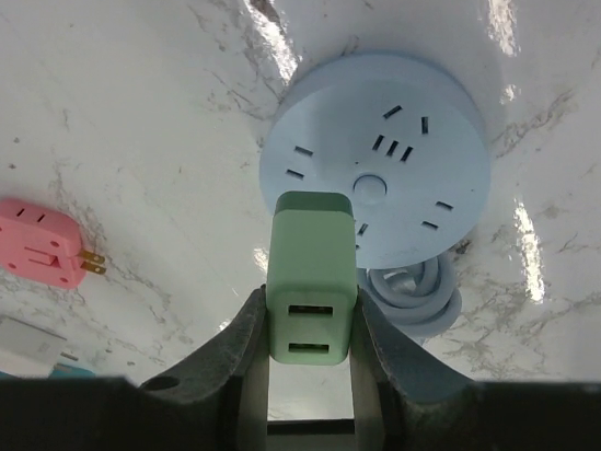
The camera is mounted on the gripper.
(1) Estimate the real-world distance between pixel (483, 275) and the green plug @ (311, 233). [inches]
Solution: 7 in
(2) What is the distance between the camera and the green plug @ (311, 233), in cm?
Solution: 13 cm
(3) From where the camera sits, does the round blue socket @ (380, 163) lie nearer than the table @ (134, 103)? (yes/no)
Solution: Yes
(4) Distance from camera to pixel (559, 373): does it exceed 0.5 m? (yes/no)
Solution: No
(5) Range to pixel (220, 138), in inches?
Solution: 9 in
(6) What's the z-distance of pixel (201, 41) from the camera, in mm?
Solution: 186 mm
